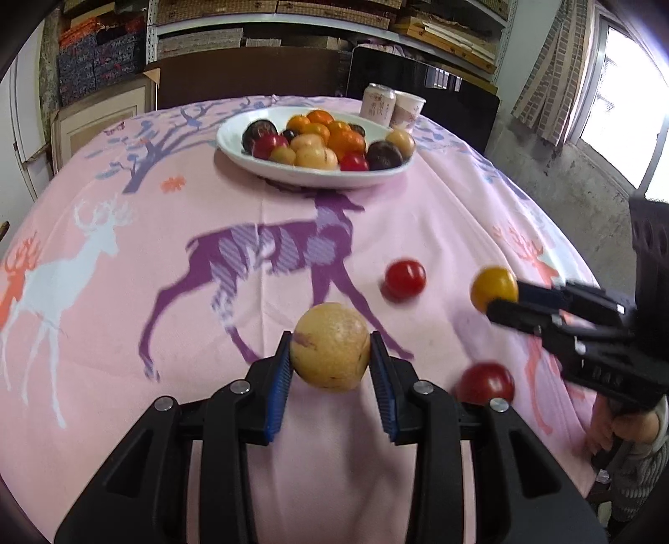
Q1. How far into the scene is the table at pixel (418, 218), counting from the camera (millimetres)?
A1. 259 mm

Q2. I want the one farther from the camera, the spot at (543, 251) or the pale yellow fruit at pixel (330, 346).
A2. the spot at (543, 251)

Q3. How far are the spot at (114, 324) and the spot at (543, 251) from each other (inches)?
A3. 18.6 in

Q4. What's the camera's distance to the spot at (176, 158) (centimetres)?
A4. 27.2 cm

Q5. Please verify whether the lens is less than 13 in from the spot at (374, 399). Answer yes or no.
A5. yes

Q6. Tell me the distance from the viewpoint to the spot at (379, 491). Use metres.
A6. 0.099 m

